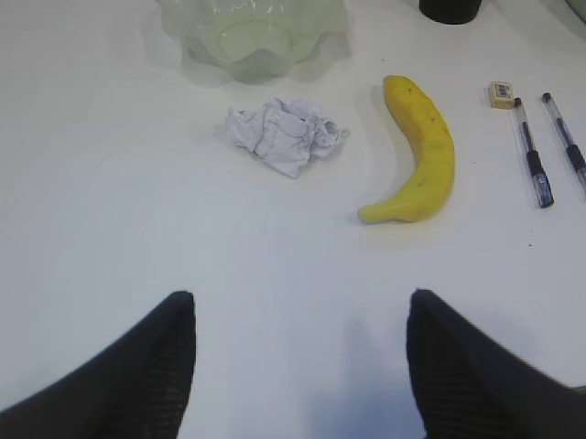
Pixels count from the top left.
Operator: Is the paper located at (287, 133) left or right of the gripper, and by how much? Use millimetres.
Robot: 10 millimetres left.
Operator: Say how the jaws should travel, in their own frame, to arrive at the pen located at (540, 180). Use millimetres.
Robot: 232 millimetres right; 62 millimetres down; 314 millimetres forward.
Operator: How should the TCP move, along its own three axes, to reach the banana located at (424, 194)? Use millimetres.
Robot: 108 millimetres right; 58 millimetres down; 264 millimetres forward.
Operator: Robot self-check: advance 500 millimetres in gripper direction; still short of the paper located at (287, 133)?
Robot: No.
